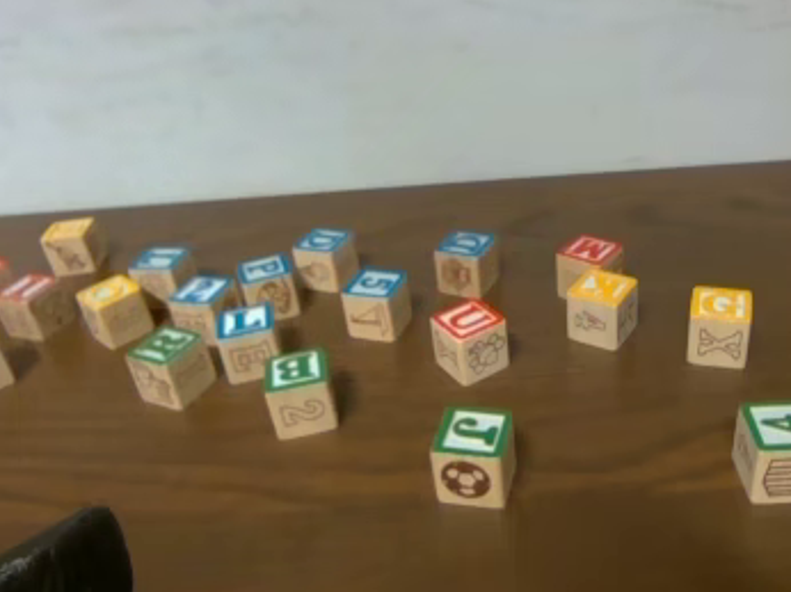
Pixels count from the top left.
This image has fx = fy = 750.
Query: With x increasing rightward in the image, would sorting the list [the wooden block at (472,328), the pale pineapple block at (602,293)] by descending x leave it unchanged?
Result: no
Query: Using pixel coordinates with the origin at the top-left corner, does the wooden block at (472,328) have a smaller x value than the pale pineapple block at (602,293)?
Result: yes
